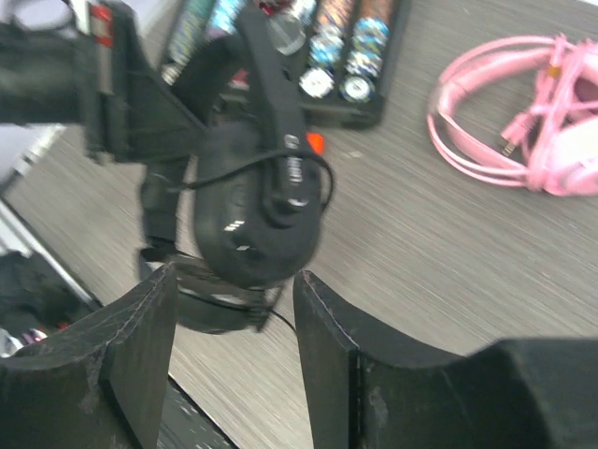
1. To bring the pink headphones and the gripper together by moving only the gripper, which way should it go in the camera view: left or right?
right
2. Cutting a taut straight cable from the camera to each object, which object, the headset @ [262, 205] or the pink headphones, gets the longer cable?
the pink headphones
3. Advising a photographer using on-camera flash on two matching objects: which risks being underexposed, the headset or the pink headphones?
the pink headphones
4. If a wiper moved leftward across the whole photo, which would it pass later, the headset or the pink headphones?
the headset
